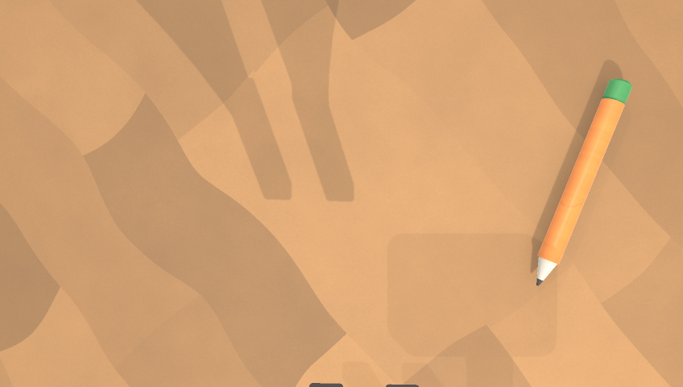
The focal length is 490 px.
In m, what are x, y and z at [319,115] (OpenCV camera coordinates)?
(-0.009, -0.032, 0.201)

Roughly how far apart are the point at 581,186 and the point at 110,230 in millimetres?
193

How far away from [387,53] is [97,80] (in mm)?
120

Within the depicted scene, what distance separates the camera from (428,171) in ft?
0.665

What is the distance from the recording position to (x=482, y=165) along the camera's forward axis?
202 millimetres

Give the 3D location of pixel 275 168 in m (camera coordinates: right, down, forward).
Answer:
(-0.027, -0.011, 0.203)

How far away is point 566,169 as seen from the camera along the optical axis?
0.664 ft

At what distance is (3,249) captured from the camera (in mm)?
205

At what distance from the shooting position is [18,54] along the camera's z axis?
0.657 feet

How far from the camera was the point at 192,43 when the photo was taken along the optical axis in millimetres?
200

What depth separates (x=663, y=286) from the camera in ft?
0.673

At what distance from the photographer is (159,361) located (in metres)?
0.207

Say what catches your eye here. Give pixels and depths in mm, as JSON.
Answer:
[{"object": "pen", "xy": [582, 176], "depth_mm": 194}]

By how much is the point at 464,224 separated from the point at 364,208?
4.2 centimetres

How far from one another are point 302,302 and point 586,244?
4.79 inches
